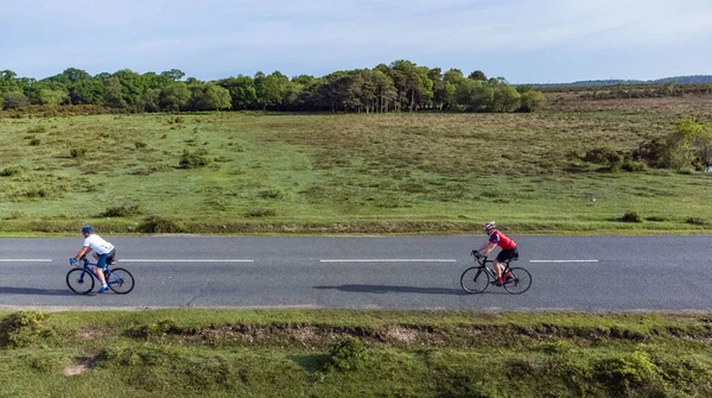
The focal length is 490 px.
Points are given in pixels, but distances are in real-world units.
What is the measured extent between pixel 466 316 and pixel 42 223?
58.2 ft

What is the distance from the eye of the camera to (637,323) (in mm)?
10828

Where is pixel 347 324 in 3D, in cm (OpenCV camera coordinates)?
(-20, 280, 1082)

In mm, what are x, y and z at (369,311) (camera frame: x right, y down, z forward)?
(320, 2647, 11422)

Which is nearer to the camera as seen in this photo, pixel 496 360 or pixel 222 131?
pixel 496 360

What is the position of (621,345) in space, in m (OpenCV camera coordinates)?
(5.59, 3.08, 10.25)

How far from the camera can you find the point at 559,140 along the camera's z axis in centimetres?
5284

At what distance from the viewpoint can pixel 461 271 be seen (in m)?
14.2

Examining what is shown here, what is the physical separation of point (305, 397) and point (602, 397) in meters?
5.41

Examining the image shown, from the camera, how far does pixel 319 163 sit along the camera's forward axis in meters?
40.0

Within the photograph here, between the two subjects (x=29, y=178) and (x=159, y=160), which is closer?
(x=29, y=178)

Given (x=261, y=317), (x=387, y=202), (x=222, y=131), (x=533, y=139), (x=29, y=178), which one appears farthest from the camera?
(x=222, y=131)

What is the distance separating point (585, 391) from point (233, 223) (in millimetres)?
14391

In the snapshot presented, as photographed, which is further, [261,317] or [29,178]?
[29,178]

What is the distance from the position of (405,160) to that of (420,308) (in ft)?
98.7

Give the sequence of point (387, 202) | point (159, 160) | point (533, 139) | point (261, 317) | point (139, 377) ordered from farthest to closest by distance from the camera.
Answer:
point (533, 139)
point (159, 160)
point (387, 202)
point (261, 317)
point (139, 377)

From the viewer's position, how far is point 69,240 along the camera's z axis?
18.1 metres

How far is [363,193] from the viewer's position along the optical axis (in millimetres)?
28188

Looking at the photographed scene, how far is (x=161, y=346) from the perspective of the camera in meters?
10.1

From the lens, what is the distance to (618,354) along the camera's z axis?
9.59m

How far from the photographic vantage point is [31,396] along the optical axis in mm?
8781

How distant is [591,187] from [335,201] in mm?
15781

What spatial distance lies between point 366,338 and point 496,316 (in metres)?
3.08
